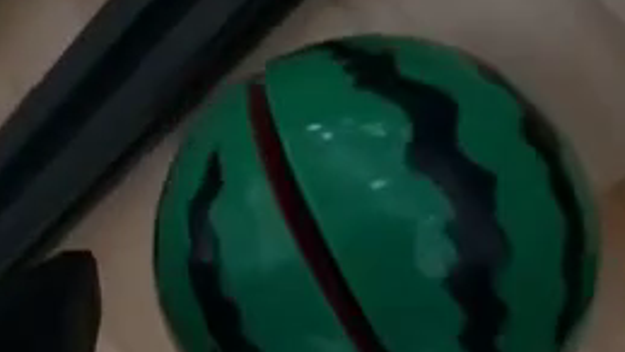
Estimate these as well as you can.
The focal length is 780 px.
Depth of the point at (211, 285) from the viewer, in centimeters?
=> Roughly 9.7 cm.
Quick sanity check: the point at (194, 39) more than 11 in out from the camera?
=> No.
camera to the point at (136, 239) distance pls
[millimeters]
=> Roughly 175 mm.
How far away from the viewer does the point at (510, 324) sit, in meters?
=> Roughly 0.092 m.
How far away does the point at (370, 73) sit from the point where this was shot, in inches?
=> Roughly 3.7 in.
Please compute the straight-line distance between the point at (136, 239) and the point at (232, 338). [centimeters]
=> Roughly 8.3 cm.
